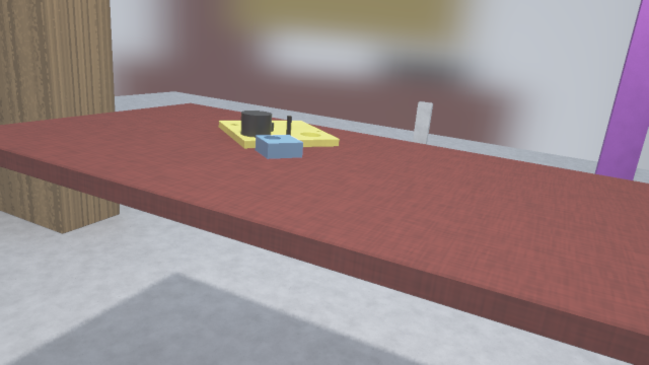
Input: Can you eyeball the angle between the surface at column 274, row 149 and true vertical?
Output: 0°
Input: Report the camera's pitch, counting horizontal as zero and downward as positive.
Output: 17°
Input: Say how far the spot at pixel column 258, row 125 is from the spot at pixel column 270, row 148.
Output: 3.6 inches
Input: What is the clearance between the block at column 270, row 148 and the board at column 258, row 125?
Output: 0.5 inches
